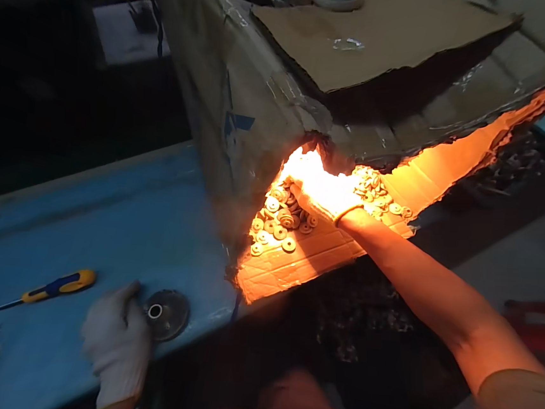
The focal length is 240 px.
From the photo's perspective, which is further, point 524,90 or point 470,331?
point 470,331

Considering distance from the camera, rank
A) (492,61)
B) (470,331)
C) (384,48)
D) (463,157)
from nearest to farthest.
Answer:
1. (384,48)
2. (492,61)
3. (470,331)
4. (463,157)

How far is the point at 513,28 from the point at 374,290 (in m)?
0.62

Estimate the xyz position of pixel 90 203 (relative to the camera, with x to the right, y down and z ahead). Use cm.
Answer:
(-42.6, -0.2, 56.3)

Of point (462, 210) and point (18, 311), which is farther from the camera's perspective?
point (462, 210)

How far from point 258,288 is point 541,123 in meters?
1.15

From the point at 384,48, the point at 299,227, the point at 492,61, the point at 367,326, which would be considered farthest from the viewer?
the point at 367,326

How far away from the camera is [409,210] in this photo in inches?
20.18

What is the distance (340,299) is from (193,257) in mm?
417

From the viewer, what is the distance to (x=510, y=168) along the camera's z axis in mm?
498

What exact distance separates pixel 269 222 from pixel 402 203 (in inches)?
11.58

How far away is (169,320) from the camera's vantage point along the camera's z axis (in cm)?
40.7

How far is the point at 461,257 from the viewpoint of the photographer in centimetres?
114.3

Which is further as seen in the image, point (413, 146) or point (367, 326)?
point (367, 326)

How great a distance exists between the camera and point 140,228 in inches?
23.32

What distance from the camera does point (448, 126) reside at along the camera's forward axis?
0.795ft

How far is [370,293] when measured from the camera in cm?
68.6

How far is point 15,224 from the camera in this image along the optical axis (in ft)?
1.63

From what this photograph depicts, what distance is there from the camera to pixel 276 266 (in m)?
0.46

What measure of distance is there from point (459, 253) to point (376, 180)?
94.1cm

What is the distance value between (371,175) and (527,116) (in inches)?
10.87

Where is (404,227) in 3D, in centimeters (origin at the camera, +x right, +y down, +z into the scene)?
(28.0, 4.9, 50.9)

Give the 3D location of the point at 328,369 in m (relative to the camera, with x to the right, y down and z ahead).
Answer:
(0.142, 0.416, 0.608)
